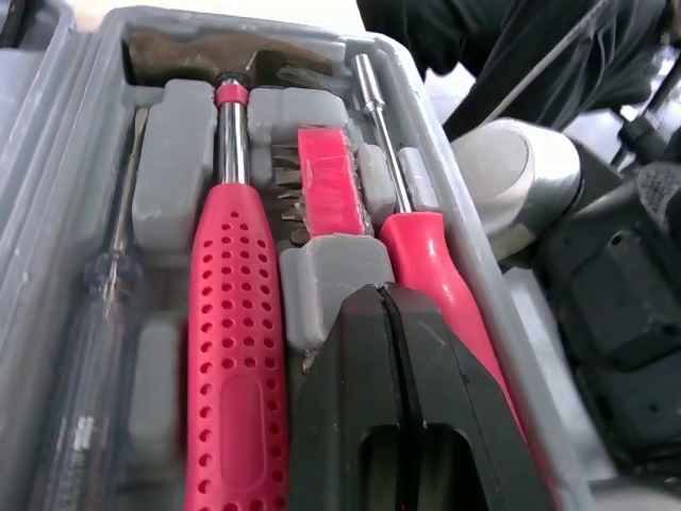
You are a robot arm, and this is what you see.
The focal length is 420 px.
The straight-line distance between the surface at (x=148, y=252) and the hammer @ (x=236, y=352) is 3.9 centimeters.
The surface at (x=564, y=151) and the red screwdriver @ (x=431, y=257) are 21.2 centimeters apart.
From the lens, the surface at (x=496, y=220) is about 28.7 centimeters away.
The hammer @ (x=236, y=352) sits 9.4 centimeters from the camera.
The distance from the camera to the red screwdriver @ (x=431, y=257) is 11.5 centimeters.
As far as I can tell, the surface at (x=564, y=151) is 27.5 centimeters from the camera.
The distance between the lens and the surface at (x=148, y=252) is 10.9 centimeters.
